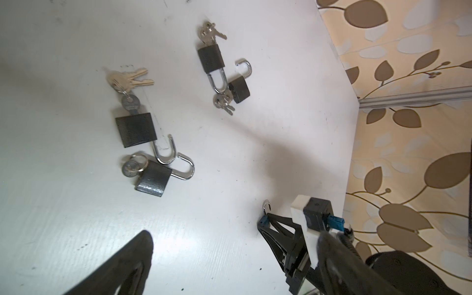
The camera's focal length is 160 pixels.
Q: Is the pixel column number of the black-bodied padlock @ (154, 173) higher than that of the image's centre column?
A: No
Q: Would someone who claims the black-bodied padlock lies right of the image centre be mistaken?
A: Yes
